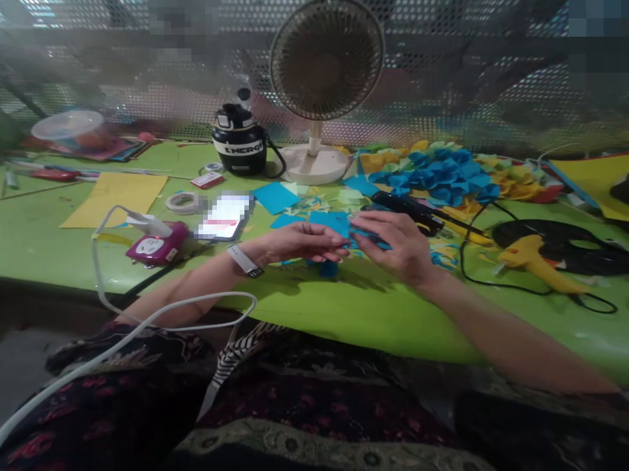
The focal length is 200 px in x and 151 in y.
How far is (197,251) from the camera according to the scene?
0.337 m

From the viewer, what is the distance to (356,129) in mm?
688

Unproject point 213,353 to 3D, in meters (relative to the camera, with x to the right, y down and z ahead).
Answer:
(-0.145, 0.225, 0.274)

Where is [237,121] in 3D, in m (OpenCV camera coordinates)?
(-0.149, -0.293, 0.382)

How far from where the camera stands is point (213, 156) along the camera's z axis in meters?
0.559

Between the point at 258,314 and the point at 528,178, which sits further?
the point at 528,178

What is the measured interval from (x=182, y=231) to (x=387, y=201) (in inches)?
15.27

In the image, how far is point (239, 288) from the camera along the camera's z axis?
0.991 feet

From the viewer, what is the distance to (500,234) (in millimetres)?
440

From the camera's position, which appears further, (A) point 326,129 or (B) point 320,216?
(A) point 326,129

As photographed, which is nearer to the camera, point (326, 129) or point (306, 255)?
point (306, 255)

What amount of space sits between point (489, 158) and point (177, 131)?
2.880 ft

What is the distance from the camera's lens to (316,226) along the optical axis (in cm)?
28.8

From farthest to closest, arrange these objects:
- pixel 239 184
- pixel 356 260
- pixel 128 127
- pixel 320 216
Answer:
pixel 128 127 > pixel 239 184 > pixel 320 216 > pixel 356 260

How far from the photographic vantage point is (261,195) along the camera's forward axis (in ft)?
1.484

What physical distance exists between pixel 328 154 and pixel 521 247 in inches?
18.07

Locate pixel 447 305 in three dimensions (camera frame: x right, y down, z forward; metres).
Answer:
(0.157, 0.111, 0.262)

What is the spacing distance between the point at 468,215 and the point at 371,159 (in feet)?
0.928

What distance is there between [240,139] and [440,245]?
0.486 meters

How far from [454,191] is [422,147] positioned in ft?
0.660

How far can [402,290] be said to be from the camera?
0.330m

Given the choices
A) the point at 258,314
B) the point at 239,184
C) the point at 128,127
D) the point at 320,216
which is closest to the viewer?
the point at 258,314

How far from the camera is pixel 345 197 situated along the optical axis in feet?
1.561
